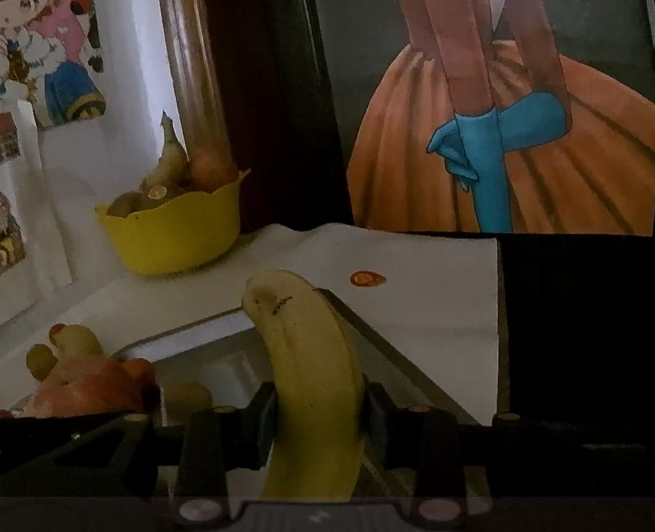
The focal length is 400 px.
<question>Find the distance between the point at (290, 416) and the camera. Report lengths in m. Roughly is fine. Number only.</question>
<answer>0.12</answer>
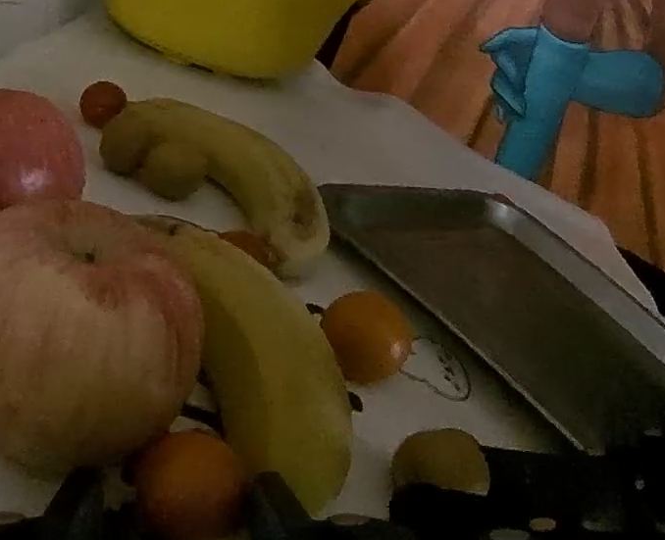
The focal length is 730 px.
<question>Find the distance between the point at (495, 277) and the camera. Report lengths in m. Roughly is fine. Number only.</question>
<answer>0.42</answer>
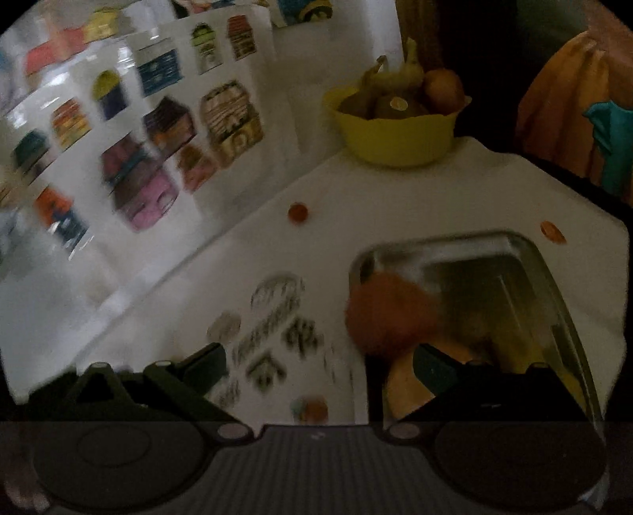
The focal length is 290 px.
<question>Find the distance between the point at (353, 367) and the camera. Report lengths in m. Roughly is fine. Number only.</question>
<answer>0.24</answer>
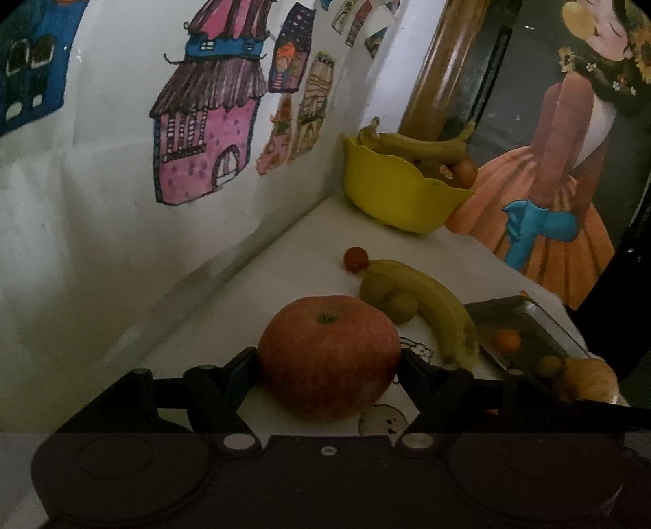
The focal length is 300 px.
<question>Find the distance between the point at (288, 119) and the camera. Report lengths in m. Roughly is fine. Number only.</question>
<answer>0.20</answer>
